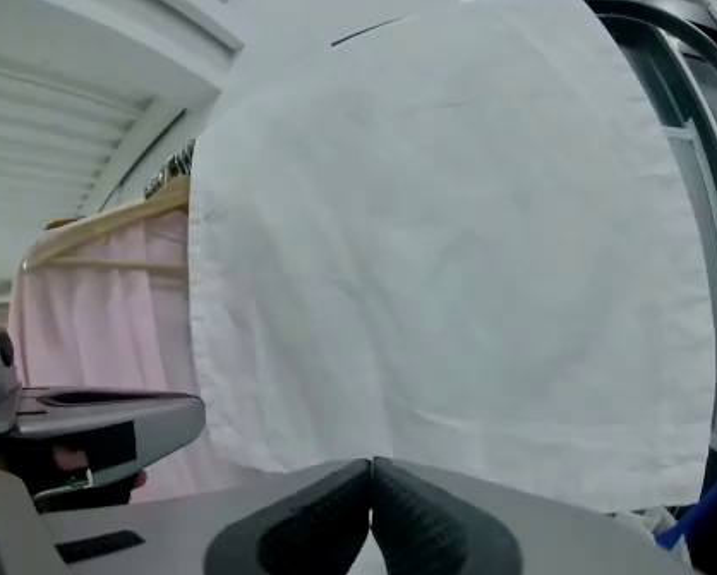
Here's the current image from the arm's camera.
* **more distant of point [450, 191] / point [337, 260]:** point [337, 260]
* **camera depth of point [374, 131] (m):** 0.219
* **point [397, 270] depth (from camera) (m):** 0.202
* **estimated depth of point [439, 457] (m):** 0.172
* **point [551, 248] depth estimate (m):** 0.151
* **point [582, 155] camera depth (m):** 0.142
